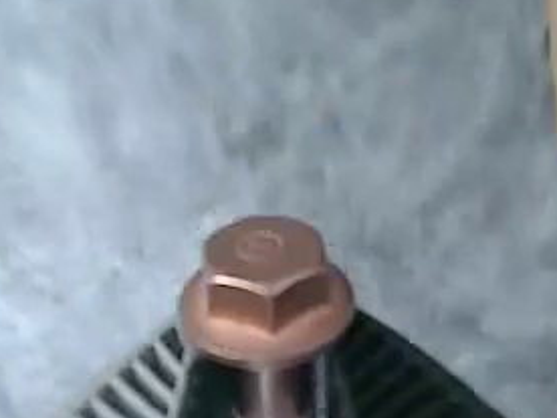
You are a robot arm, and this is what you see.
Give me the difference in range between the spot at pixel (33, 229) and the copper bolt at (271, 416), the first being farther.

2.4 centimeters.

What depth does the camera see the spot at pixel (166, 217) at?

14.1 centimeters.

What depth does the camera see the spot at pixel (134, 110) at?

13.9 centimeters.

what is distance of the spot at pixel (438, 259) to the camera

14.1 centimeters.

Find the distance between the spot at pixel (190, 75) and the camera.

13.8 centimeters.

what is distance of the spot at pixel (39, 198) to the camera

14.1 centimeters.

